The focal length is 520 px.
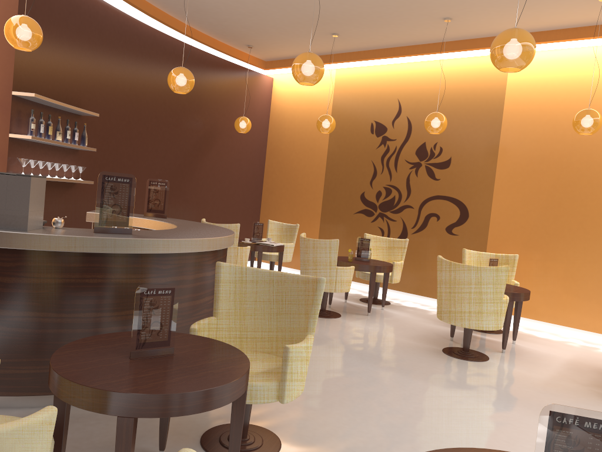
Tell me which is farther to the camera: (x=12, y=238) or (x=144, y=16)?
(x=144, y=16)

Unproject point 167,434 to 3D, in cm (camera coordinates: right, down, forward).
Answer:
(-73, 114, 284)

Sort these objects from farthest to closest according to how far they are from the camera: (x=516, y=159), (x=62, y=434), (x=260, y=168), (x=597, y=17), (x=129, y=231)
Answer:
(x=260, y=168) > (x=516, y=159) > (x=597, y=17) > (x=129, y=231) > (x=62, y=434)

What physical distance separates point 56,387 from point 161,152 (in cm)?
665

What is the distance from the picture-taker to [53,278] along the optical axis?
126 inches

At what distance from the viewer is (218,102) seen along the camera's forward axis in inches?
369

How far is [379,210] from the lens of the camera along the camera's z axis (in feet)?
29.2

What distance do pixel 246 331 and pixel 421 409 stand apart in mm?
1514

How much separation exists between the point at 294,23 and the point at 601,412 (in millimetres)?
7252

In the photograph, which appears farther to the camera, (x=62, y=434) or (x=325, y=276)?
(x=325, y=276)

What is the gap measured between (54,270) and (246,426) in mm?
1498

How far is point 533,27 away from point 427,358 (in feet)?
15.2

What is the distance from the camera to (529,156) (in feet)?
24.3

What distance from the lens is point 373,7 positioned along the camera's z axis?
674cm

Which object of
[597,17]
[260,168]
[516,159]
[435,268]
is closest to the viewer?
[597,17]

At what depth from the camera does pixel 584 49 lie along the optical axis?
702cm

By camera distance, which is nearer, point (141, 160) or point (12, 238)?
point (12, 238)

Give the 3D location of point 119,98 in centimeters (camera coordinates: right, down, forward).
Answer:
(-258, -181, 742)

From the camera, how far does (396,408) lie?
12.7 feet

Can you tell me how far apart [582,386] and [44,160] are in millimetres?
6224

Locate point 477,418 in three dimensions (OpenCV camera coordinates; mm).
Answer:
(1291, 1407, 3822)

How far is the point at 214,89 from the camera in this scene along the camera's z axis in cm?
925

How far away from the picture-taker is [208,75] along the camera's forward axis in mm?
9080
